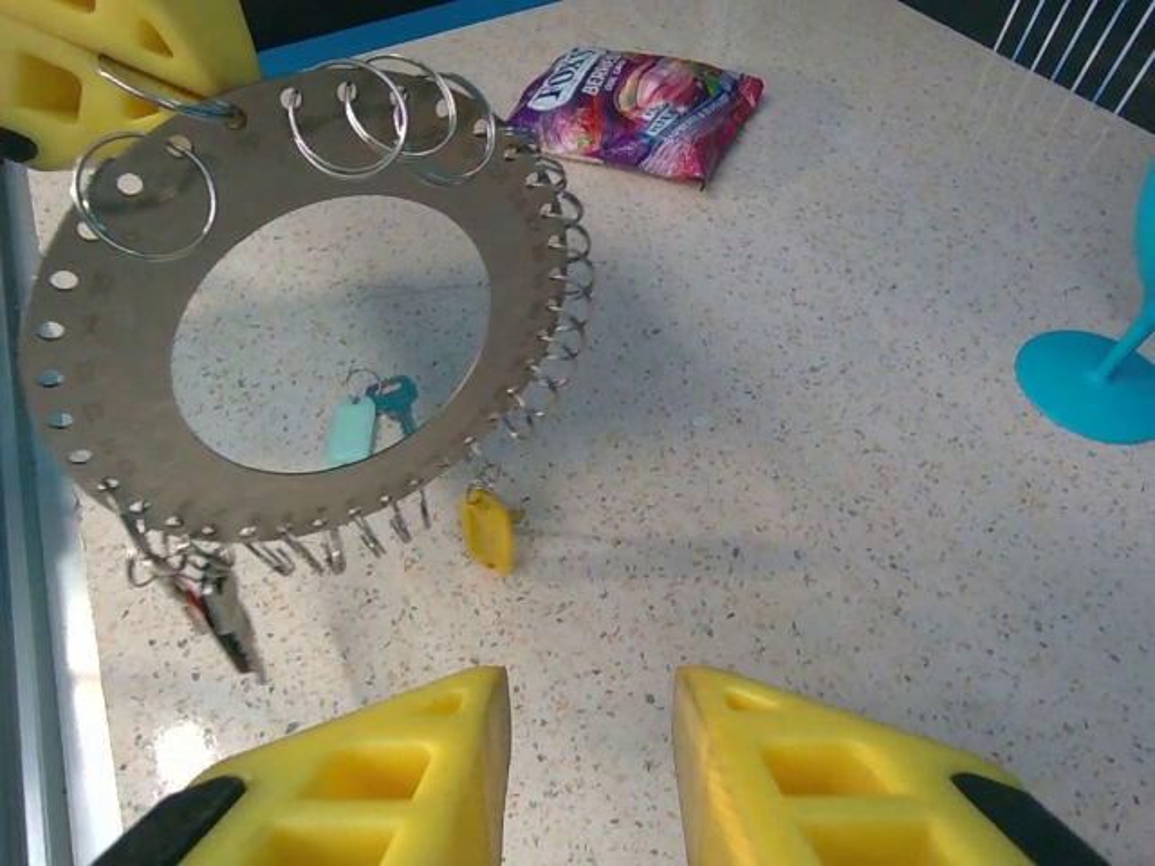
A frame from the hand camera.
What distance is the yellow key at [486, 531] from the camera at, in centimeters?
28.5 cm.
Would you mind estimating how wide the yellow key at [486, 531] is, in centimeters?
2.1 cm.
